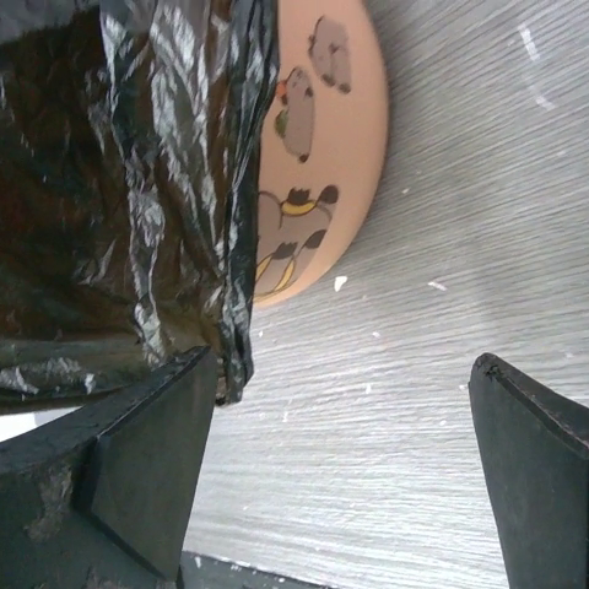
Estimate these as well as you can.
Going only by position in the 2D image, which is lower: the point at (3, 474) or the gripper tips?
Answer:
The point at (3, 474)
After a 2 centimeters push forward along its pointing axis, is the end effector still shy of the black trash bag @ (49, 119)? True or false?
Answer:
True
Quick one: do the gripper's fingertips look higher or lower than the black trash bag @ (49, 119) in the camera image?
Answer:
Lower
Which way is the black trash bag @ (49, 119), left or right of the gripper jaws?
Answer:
left
